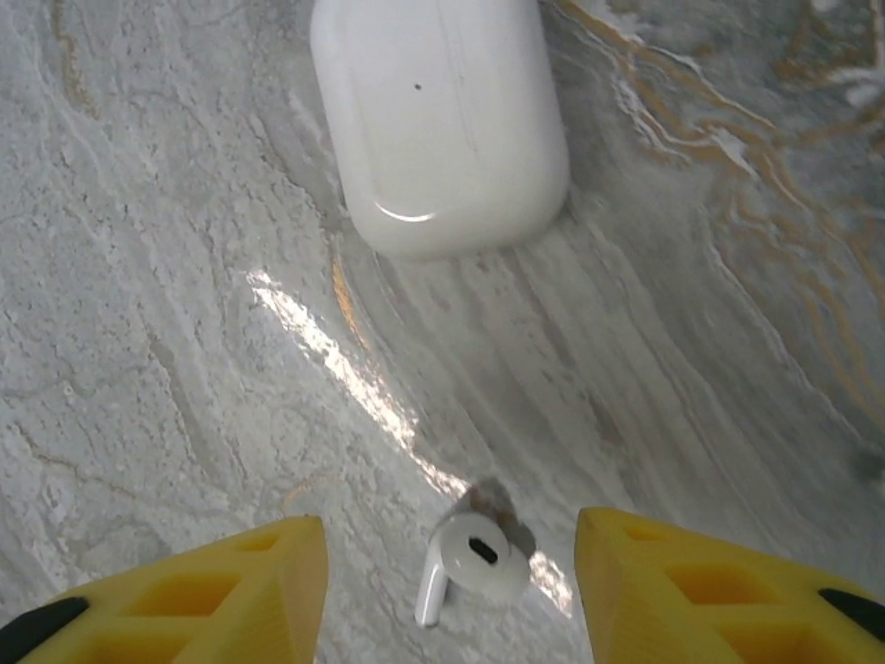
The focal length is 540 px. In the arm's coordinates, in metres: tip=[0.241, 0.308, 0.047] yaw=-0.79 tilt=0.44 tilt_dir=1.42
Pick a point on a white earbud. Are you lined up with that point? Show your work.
White earbud: at (472, 554)
Going straight down, the gripper lands at: (487, 472)
Offset right in the picture ≈ -0.002 m
Offset up in the picture ≈ -0.015 m
Picture right, in the arm's axes = (cos(yaw), sin(yaw)) = (cos(-0.79), sin(-0.79)) = (0.704, -0.710)
Picture up, in the arm's axes = (-sin(yaw), cos(yaw)) = (0.710, 0.704)
Move = offset right * picture right + offset up * picture up = -0.002 * (0.704, -0.710) + (-0.015) * (0.710, 0.704) = (-0.012, -0.009) m
Target = tip + move = (0.241, 0.308) + (-0.012, -0.009) = (0.229, 0.299) m
Length of the move = sqrt((-0.012)^2 + (-0.009)^2) = 0.015 m
Lined up (within 0.02 m)? 0.015 < 0.02, so yes
